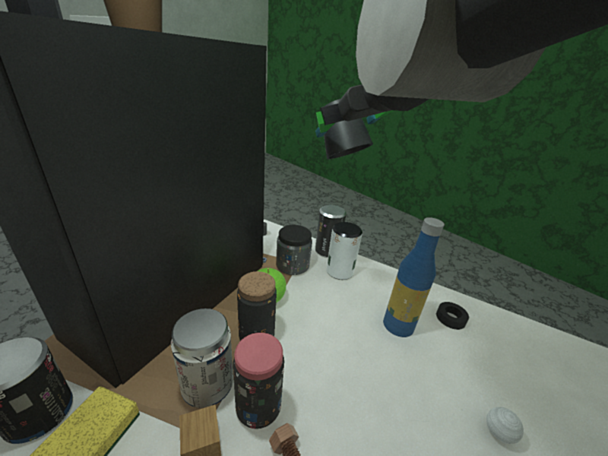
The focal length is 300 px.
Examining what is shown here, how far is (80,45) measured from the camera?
266 mm

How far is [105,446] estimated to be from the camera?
351mm

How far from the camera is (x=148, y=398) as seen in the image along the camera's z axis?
420 millimetres

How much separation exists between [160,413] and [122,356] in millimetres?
96

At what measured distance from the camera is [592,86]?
193.6 cm

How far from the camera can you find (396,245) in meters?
2.61

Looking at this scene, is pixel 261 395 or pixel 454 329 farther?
pixel 454 329

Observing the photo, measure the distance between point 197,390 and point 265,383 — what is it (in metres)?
0.11

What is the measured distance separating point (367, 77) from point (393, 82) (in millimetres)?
42

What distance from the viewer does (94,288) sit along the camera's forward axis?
34.9cm

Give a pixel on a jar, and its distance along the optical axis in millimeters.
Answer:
(256,304), 451 millimeters

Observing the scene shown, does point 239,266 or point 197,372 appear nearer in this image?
point 197,372

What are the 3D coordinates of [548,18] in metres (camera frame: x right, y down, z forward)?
(0.126, -0.108, 0.152)

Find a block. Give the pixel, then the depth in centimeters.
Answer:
(200, 433), 35.5 centimeters

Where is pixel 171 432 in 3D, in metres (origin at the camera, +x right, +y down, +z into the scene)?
(-0.174, 0.267, 0.386)

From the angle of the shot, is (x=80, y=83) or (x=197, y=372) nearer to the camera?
(x=80, y=83)

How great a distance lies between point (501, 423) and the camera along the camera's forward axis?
395 mm

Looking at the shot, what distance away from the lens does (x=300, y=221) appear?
2848mm

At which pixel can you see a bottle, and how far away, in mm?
(413, 282), 491 mm

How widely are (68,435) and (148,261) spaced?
218mm
